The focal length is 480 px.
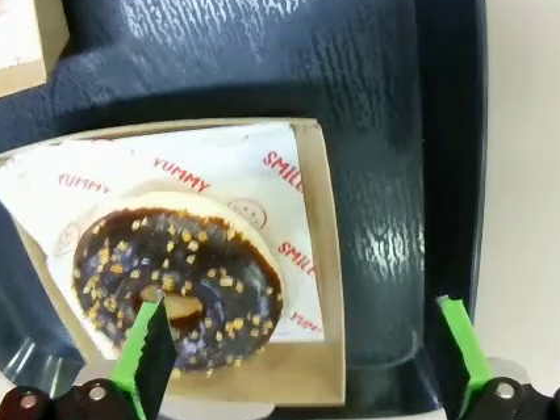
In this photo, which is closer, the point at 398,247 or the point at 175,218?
the point at 175,218

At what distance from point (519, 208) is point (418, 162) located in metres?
0.06

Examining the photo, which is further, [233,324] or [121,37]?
[233,324]

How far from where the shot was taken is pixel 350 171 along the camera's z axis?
0.19 m

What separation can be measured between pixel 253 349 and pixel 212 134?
0.10 meters

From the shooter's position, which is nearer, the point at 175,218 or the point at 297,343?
the point at 175,218

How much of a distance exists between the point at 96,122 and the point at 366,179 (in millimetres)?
117

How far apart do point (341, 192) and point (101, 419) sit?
0.434 feet

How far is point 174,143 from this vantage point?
16.6 cm

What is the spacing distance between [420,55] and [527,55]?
45 millimetres

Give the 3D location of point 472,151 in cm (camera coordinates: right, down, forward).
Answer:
(6.8, -2.0, 15.9)

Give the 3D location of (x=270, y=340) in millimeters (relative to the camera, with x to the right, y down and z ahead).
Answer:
(-5, 62, 221)

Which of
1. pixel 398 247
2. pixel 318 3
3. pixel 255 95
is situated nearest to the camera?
pixel 318 3

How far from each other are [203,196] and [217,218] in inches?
0.40

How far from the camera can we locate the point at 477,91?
145 millimetres

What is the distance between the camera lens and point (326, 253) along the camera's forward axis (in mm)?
189

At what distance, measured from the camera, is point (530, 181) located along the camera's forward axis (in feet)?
0.62

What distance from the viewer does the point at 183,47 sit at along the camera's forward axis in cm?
17.2

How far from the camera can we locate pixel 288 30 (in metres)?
0.17

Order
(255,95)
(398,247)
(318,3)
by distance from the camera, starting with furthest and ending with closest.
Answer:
(398,247) → (255,95) → (318,3)

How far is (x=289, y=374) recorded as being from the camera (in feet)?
0.75

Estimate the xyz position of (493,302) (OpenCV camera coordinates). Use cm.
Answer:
(10.9, 4.9, 22.6)

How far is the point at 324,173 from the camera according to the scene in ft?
0.56
